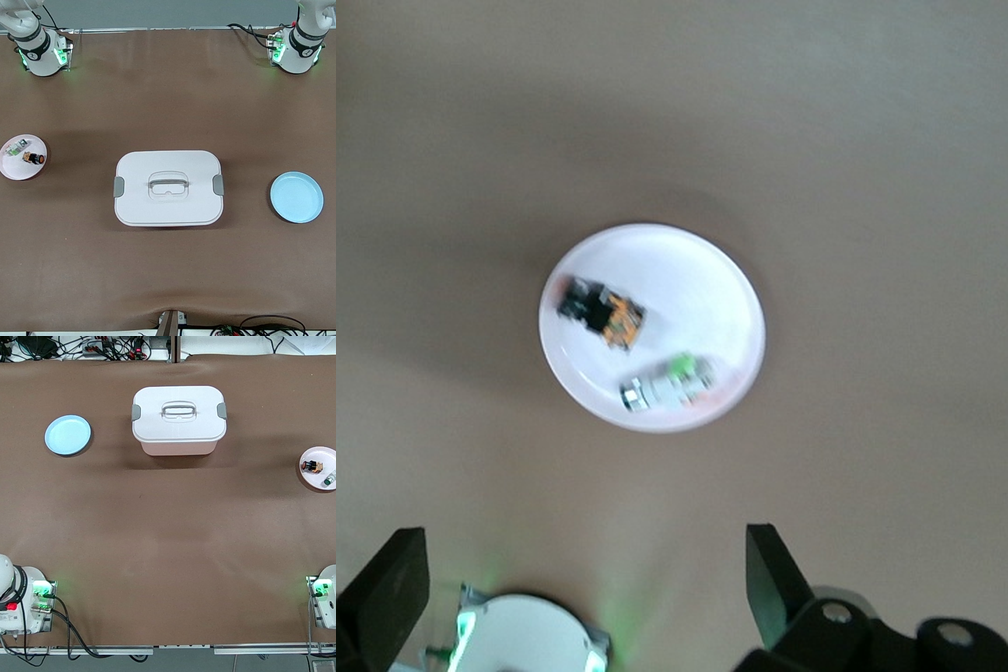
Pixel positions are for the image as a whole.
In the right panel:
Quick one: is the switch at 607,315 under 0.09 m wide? Yes.
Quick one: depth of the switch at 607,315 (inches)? 17.1 in.
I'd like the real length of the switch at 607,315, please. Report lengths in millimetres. 68 mm.
